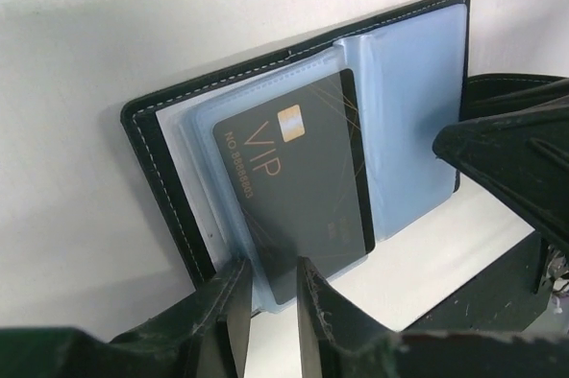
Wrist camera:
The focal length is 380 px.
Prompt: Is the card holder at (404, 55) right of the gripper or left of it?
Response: right

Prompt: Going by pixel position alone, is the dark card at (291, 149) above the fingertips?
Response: yes

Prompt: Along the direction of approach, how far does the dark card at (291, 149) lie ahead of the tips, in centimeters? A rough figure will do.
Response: about 2 centimeters

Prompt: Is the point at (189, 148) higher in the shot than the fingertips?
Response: yes

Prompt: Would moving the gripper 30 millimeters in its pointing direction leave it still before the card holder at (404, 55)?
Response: yes

